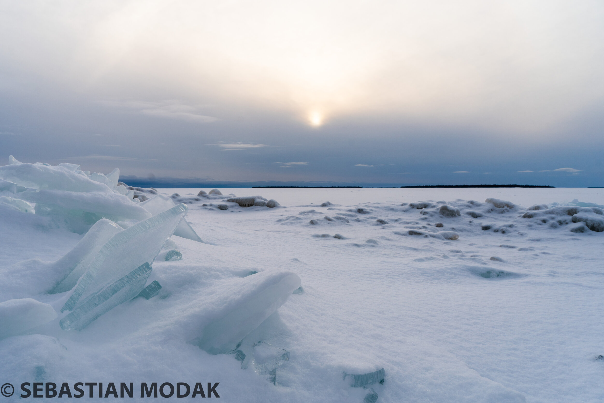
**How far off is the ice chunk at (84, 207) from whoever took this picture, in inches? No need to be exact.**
115

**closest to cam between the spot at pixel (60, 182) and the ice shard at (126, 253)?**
ice shard at (126, 253)

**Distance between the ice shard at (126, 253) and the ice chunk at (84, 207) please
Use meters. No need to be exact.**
1.31

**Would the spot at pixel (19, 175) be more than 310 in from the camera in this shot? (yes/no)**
no

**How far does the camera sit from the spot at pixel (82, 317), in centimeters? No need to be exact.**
168

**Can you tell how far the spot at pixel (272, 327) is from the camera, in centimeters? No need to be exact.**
187

